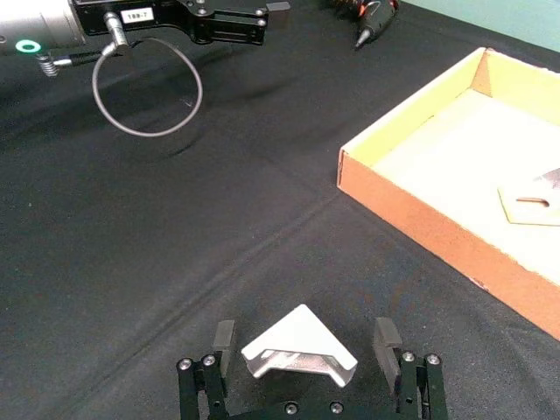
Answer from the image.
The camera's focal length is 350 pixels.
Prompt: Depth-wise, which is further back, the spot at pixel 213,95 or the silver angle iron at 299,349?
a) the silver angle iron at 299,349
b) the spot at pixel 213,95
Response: b

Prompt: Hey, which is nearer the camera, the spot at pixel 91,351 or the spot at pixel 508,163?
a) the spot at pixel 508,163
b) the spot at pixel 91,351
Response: b

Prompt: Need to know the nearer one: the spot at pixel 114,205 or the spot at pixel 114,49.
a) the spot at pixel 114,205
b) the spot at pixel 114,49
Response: b

